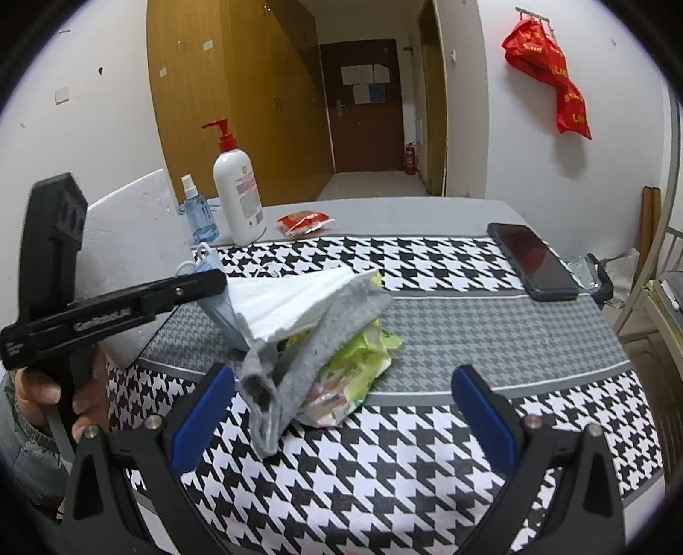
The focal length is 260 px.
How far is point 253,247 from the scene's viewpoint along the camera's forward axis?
1.221 feet

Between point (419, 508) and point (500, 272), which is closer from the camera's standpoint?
point (419, 508)

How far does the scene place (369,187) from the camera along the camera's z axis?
289.5 centimetres

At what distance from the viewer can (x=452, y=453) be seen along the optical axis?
13.0 centimetres

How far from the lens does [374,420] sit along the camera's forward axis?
0.517ft

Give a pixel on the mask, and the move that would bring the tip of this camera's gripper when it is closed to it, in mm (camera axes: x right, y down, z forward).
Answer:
(214, 308), offset (-94, -24, 45)

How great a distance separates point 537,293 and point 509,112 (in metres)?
1.139

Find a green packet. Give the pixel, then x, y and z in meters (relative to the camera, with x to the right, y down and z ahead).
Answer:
(363,363), at (0.013, 0.046, 0.159)

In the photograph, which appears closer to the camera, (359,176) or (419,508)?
(419,508)

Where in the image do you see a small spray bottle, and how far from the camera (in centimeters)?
(199, 214), 39.2 centimeters

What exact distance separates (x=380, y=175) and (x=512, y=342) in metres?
3.530

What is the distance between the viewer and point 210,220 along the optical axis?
414 millimetres

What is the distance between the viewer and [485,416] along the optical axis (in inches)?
2.92

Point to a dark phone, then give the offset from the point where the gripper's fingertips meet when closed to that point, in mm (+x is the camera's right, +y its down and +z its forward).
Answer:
(534, 261), offset (232, -72, 124)

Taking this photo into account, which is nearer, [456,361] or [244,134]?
[456,361]

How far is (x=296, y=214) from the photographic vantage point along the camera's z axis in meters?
0.397

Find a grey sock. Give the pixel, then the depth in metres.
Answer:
(290, 367), 0.149 metres

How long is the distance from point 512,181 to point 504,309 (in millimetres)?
1174

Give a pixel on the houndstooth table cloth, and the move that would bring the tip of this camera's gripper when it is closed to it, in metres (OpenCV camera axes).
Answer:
(427,448), offset (0.052, 0.062, 0.006)

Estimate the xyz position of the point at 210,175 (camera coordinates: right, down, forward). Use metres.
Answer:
(-0.790, -0.692, 1.317)

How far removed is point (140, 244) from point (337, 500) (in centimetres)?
28.8

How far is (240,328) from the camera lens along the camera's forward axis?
0.537 ft

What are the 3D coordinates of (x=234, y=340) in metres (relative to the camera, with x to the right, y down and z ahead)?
(-0.089, 0.042, 0.201)
